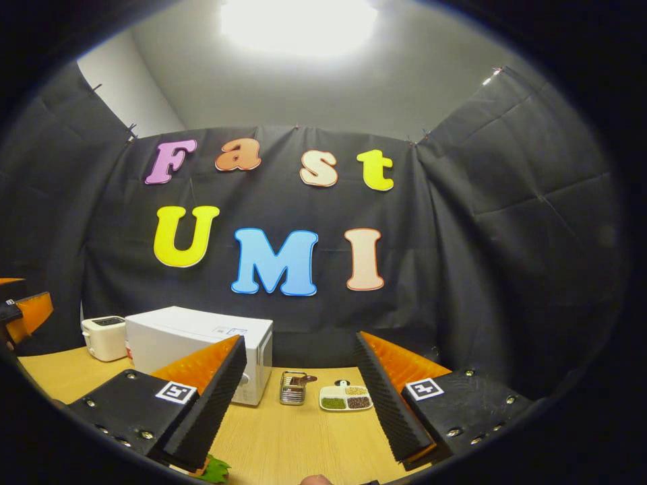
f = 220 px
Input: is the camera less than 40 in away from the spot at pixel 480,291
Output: Yes
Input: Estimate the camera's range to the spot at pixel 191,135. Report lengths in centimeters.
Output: Depth: 95.1 cm.
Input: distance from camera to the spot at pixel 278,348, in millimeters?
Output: The camera is 766 mm from the spot at pixel 278,348.
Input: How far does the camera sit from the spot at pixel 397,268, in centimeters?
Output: 93.4 cm or so.
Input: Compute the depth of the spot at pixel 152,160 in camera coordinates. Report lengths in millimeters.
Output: It's 859 mm away.
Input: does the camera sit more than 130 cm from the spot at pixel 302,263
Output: No
